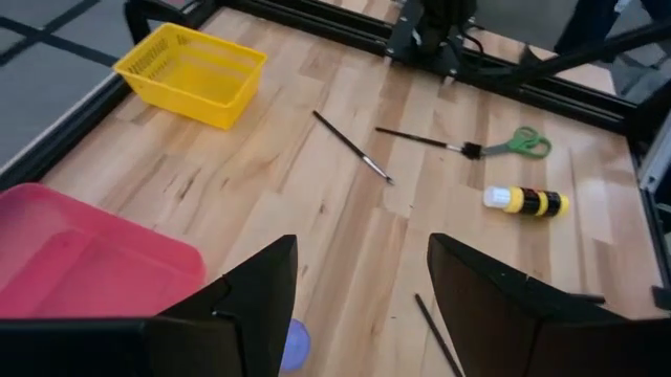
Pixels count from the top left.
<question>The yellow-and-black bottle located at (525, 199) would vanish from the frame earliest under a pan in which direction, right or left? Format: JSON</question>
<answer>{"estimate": "left"}</answer>
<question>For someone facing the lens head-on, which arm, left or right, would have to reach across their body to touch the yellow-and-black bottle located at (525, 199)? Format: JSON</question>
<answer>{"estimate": "right"}</answer>
